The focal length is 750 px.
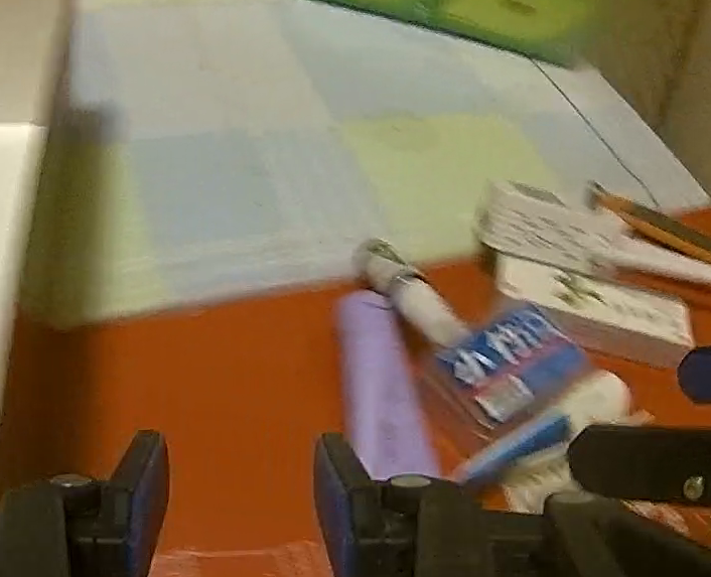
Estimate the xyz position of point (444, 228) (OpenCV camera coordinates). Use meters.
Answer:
(0.057, -0.038, 0.476)

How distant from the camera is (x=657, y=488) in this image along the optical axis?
0.157 meters

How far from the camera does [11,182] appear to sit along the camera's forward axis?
1.370 feet

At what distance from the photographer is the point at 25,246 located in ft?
0.833

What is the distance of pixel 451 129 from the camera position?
1.798 ft

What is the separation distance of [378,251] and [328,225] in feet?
0.154

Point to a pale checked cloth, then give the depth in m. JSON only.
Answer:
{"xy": [263, 151], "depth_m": 0.488}

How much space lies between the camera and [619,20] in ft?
3.020

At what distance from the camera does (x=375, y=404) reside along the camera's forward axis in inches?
14.11

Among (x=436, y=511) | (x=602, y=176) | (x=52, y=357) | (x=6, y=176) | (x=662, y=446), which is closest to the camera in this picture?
(x=436, y=511)

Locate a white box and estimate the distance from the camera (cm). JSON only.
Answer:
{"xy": [595, 307], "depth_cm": 42.2}

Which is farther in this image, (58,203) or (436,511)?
(58,203)

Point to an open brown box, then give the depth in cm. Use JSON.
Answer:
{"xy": [50, 101], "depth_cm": 30.2}

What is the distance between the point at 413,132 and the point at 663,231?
19.4 cm

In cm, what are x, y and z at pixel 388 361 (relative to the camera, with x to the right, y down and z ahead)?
(1.6, 3.6, 37.1)

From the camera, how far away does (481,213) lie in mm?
494

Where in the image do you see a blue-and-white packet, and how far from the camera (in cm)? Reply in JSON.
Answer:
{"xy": [509, 371], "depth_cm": 37.2}

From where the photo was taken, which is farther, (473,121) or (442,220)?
(473,121)

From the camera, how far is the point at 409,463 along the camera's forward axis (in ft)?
1.142

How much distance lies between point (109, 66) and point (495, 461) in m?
0.394

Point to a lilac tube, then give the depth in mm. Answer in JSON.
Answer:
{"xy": [378, 382], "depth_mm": 364}
